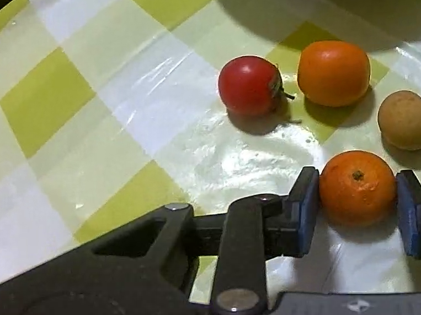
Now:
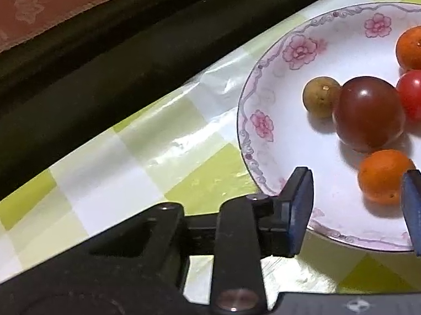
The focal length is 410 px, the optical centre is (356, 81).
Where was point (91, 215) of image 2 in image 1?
[58, 19]
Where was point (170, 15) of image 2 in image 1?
out of view
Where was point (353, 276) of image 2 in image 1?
[293, 36]
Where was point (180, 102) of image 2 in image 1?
out of view
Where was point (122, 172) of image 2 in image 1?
out of view
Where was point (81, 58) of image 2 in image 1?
out of view
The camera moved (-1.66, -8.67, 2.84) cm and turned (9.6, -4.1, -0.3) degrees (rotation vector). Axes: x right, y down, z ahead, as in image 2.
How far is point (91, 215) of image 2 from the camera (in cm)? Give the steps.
Match in image 1: (58, 19)
Lens distortion: too large to triangulate
Depth by eye ≈ 20.5 cm
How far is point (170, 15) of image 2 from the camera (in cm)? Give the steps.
Match in image 1: out of view, so can't triangulate
Depth by eye ≈ 26.1 cm
